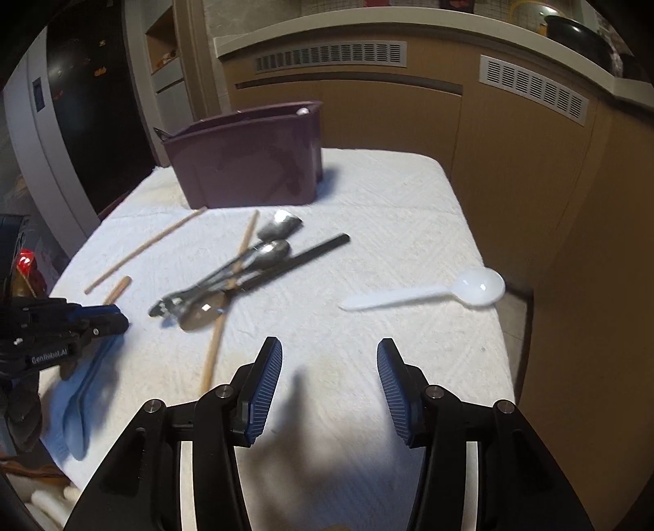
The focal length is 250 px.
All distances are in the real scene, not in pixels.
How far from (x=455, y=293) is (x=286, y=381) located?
142 millimetres

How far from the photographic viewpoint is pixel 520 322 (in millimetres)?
678

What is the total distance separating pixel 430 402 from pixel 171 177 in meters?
0.520

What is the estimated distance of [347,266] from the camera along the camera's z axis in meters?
0.208

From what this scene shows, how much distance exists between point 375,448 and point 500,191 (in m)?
0.706

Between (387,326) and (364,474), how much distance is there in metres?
0.100

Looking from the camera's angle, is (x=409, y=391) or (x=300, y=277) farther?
(x=300, y=277)

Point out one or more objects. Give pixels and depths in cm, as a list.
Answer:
- white plastic spoon (450,290): 18.4 cm
- white towel (388,213): 25.3 cm

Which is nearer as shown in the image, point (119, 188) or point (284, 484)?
point (284, 484)

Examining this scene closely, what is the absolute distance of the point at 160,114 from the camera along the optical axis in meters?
1.477

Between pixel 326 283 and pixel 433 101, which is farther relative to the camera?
pixel 433 101

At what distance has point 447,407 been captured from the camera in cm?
6.6

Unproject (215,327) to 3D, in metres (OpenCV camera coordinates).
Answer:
(-0.085, 0.038, 0.175)

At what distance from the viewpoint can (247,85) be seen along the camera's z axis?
761mm

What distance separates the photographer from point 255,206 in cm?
28.0

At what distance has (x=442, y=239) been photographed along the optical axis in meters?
0.224

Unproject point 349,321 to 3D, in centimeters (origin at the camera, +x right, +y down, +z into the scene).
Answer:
(1.5, 3.1, 17.4)

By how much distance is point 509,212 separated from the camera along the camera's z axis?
565 millimetres
